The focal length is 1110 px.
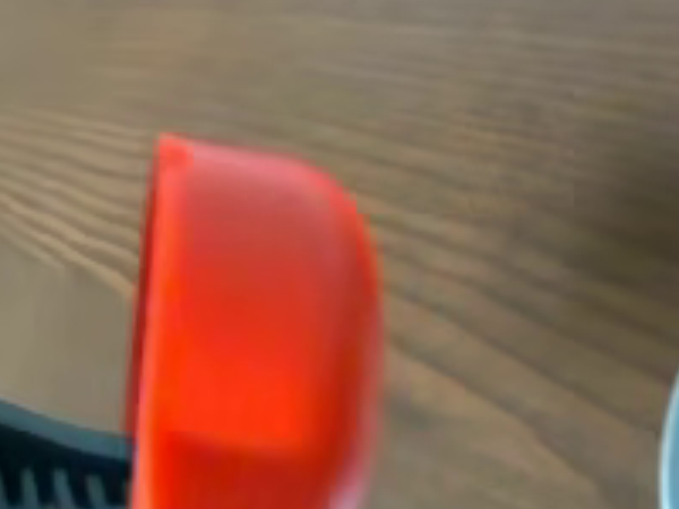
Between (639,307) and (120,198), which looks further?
(120,198)

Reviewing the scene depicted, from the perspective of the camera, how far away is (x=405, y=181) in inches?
16.34

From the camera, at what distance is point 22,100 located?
63.6 centimetres

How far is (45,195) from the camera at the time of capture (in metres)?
0.575

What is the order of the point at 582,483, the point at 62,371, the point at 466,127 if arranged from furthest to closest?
the point at 62,371 > the point at 466,127 > the point at 582,483

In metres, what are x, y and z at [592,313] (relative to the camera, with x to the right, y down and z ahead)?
(0.073, 0.019, 0.345)

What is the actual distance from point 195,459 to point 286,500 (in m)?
0.011

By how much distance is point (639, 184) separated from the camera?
35.4 centimetres

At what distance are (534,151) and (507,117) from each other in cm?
2.0

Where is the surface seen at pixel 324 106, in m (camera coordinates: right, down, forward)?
(-0.008, -0.059, 0.461)

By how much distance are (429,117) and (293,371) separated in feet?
1.026

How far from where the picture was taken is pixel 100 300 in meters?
0.508

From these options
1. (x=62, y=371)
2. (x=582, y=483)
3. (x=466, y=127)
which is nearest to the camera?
(x=582, y=483)

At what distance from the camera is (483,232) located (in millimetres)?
383

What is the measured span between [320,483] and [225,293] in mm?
22

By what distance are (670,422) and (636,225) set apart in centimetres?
13.5

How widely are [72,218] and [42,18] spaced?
0.553 feet

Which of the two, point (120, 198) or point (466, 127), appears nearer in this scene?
point (466, 127)

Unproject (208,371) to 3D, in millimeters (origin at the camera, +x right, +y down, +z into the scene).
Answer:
(-14, 12, 113)

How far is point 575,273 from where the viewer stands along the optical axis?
1.165ft

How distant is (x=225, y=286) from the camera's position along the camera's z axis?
117 mm

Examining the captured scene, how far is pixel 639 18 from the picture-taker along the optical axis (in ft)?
1.250
